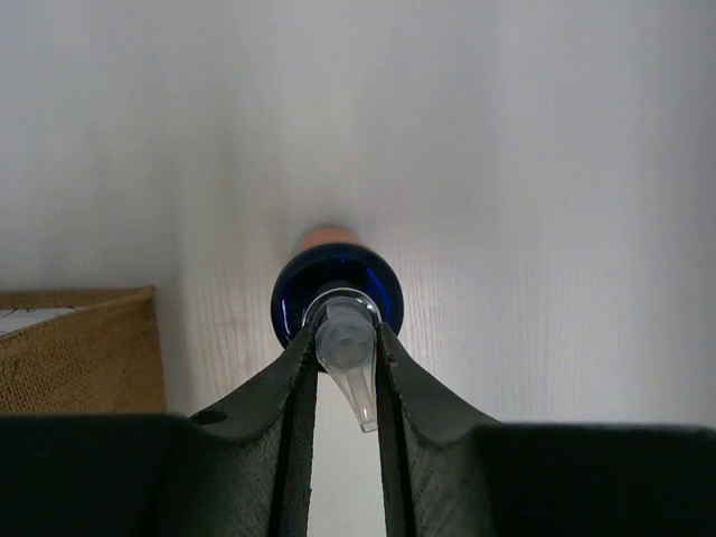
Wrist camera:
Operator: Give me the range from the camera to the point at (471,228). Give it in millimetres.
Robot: ~313 mm
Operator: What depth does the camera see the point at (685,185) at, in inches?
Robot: ~12.7 in
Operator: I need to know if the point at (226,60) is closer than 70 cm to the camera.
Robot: Yep
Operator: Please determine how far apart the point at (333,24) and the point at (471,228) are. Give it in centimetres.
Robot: ~17.0 cm
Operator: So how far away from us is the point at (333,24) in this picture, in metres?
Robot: ~0.296 m
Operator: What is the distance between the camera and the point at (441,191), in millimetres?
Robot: ~310 mm
